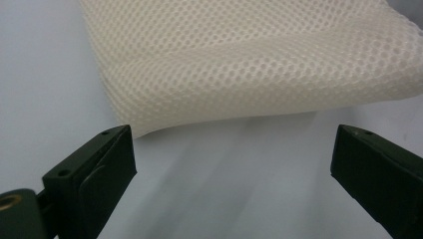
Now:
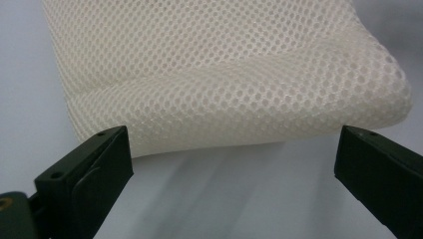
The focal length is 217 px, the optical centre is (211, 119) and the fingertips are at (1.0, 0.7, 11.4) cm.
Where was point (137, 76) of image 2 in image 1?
[161, 50]
